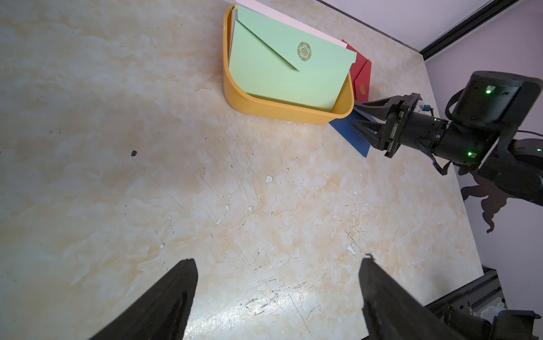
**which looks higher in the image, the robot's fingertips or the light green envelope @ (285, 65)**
In the image, the light green envelope @ (285, 65) appears higher than the robot's fingertips.

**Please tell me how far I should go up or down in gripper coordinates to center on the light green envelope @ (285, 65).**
The up/down offset of the light green envelope @ (285, 65) from the tool axis, in the gripper's own frame, is 81 millimeters up.

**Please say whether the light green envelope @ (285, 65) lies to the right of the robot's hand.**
yes

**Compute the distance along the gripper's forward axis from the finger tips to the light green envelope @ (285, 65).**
Depth-wise, along the approach, the light green envelope @ (285, 65) lies in front of the fingers by 283 millimeters.

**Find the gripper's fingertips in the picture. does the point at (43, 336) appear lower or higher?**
In the picture, the point at (43, 336) appears lower than the gripper's fingertips.

